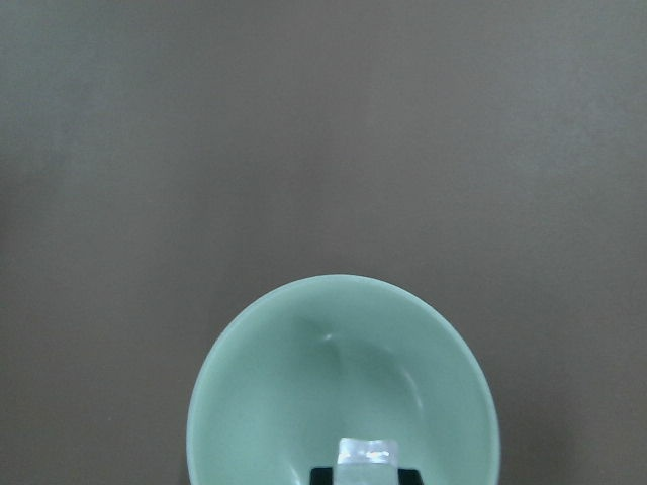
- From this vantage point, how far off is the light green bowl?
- approximately 25.5 cm
